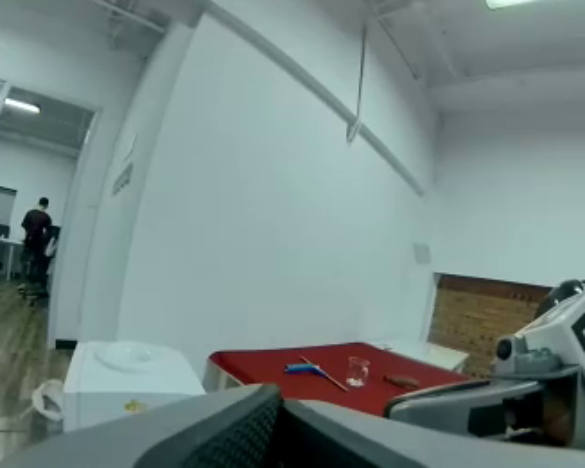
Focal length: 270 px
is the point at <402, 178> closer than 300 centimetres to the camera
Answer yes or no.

Yes.

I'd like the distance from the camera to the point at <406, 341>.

210.4 centimetres.

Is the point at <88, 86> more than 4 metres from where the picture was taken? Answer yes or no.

No.

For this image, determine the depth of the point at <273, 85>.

123.6 centimetres.

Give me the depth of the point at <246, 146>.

113.2 centimetres.

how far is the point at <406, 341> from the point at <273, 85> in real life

213.6 centimetres.

